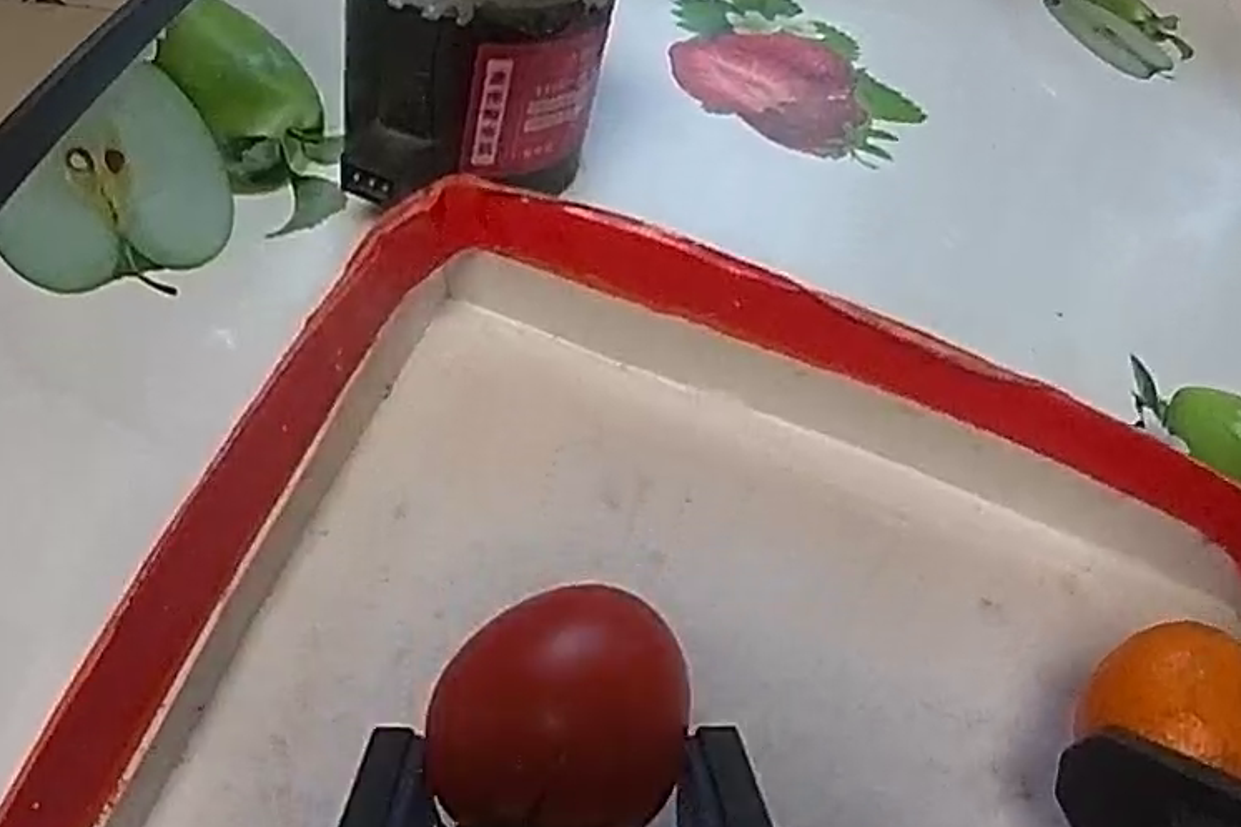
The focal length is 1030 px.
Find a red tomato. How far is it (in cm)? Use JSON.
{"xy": [561, 714], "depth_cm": 10.5}
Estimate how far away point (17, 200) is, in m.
0.176
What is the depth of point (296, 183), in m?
0.216
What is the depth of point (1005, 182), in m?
0.261
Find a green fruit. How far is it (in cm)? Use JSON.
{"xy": [125, 197], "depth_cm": 19.2}
